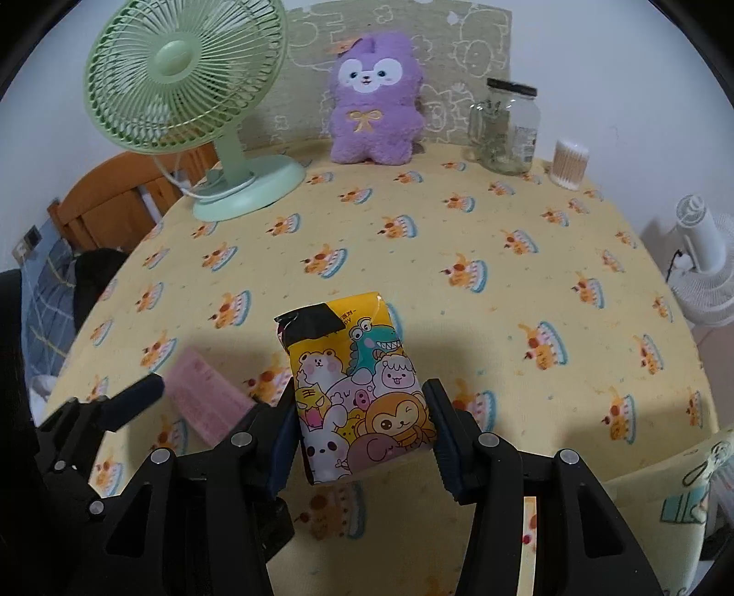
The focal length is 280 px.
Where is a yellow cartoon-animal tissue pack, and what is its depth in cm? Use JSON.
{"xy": [363, 390], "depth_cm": 9.8}
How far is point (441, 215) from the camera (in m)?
0.264
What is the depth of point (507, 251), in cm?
22.4
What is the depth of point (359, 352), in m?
0.105
